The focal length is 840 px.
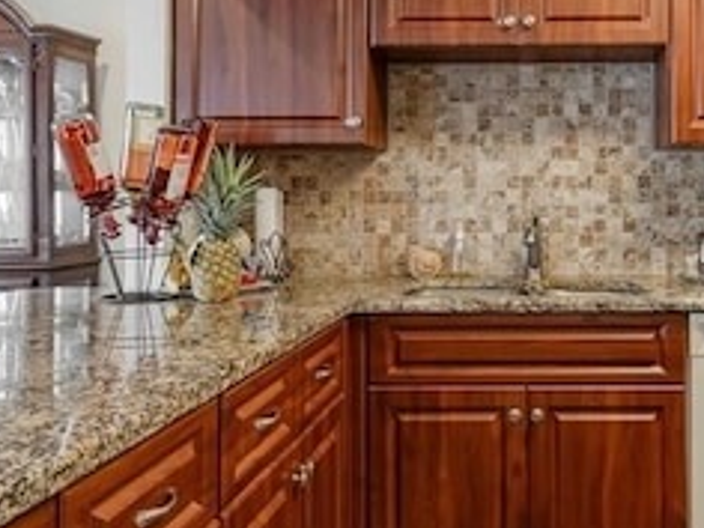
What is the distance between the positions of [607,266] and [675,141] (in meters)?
0.54

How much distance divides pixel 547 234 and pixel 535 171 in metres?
0.22

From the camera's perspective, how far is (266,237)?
2.80m

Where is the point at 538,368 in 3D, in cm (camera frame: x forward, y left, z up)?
(228, -52, -28)

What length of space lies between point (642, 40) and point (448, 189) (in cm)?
85

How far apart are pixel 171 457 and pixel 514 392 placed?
48.1 inches

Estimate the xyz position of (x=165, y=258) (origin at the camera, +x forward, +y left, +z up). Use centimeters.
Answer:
(274, 53, 3)

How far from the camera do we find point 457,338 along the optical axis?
2328 mm

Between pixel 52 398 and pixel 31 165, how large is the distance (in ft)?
9.98

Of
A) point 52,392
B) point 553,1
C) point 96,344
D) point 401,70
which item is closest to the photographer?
point 52,392

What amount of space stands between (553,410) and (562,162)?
0.92m

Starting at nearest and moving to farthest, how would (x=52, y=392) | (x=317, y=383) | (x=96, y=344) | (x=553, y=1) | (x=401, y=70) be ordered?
(x=52, y=392), (x=96, y=344), (x=317, y=383), (x=553, y=1), (x=401, y=70)

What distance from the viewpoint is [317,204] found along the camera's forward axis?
2.99 metres

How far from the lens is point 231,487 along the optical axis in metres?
1.52

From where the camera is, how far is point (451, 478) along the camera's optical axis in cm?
235

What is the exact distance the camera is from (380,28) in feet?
8.38

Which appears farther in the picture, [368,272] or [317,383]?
[368,272]

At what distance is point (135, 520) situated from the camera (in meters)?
1.18

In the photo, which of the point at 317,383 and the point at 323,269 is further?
the point at 323,269

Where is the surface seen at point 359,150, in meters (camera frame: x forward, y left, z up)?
(2.90, -0.04, 0.40)

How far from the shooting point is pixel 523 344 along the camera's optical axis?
7.49ft

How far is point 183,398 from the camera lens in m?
1.26

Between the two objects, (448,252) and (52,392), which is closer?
(52,392)
